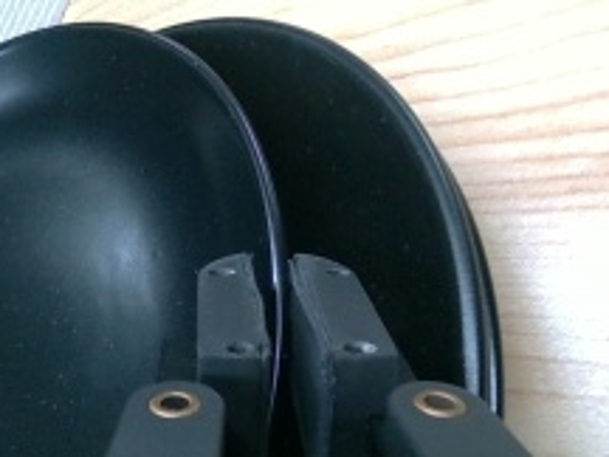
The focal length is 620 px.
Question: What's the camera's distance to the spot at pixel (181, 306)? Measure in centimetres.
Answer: 14.0 cm

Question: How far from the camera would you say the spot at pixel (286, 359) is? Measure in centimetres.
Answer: 9.2 cm

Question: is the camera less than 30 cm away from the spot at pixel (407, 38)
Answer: yep

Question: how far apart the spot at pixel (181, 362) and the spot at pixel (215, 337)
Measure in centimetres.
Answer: 5.5 cm

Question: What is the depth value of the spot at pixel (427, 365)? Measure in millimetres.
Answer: 93 mm

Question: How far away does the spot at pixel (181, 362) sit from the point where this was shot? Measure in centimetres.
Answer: 12.8 cm

